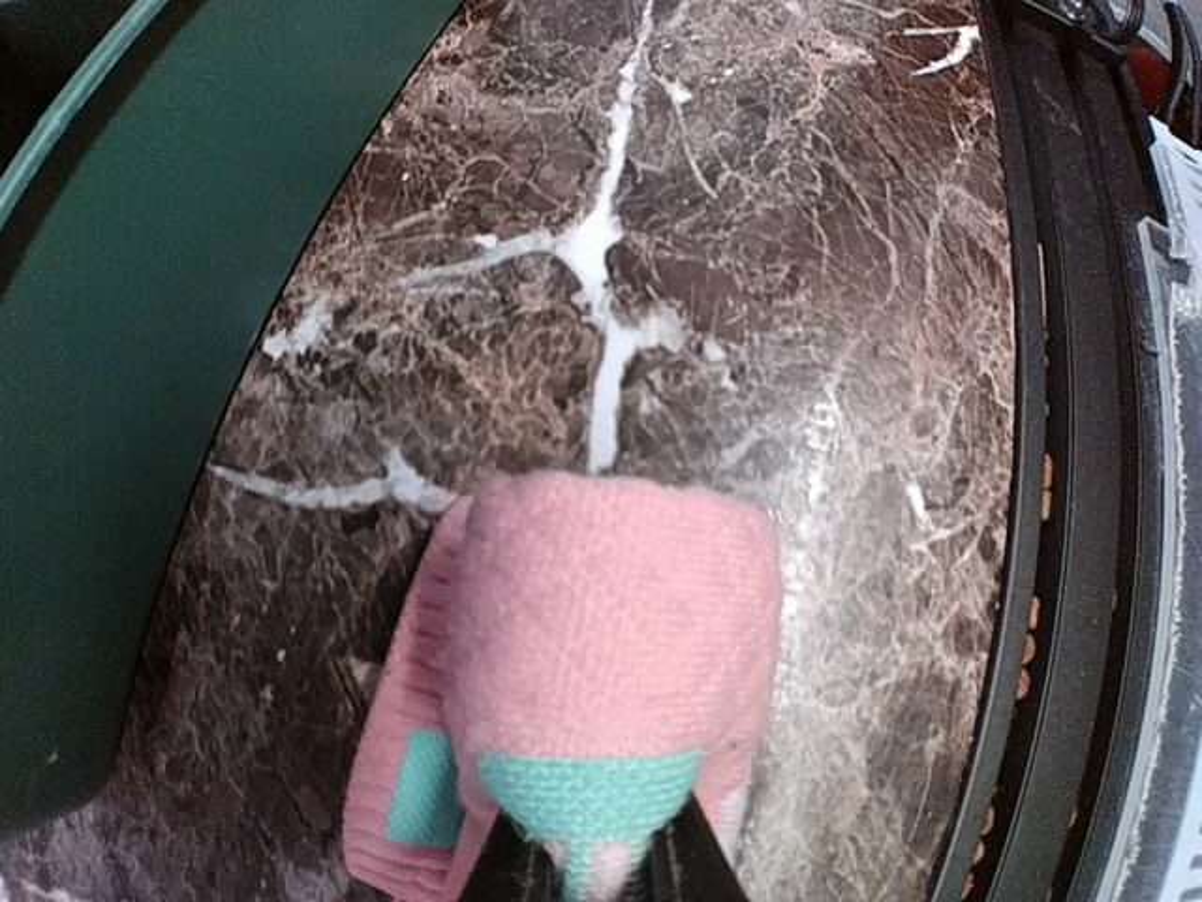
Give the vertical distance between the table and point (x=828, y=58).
approximately 0.0 cm
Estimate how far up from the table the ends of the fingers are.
approximately 2.7 cm
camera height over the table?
approximately 12.7 cm
